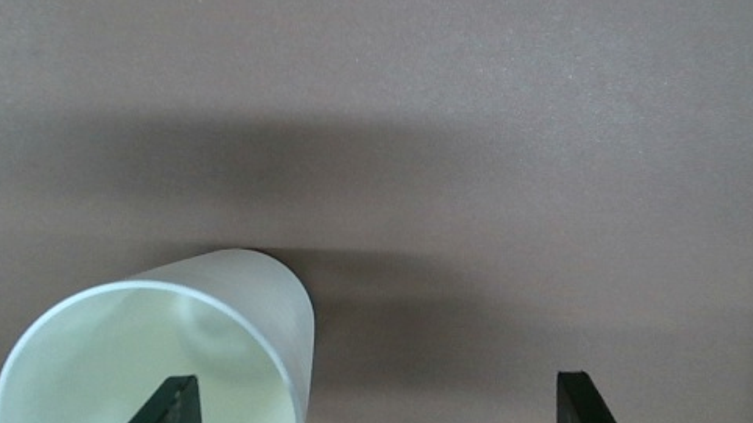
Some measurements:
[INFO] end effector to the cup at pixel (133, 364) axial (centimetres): 2.9
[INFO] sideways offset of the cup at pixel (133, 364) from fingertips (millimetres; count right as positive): -80
